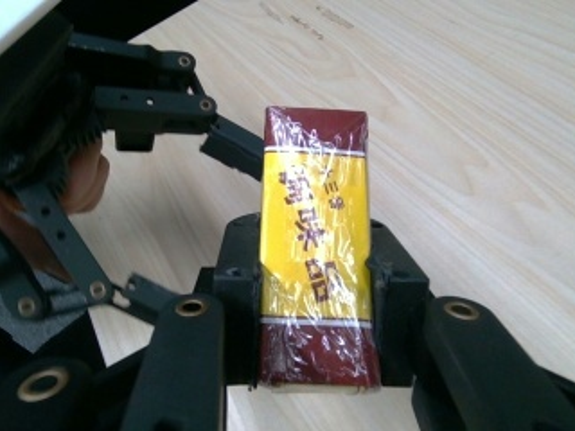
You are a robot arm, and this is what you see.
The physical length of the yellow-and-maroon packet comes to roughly 6.2 cm.
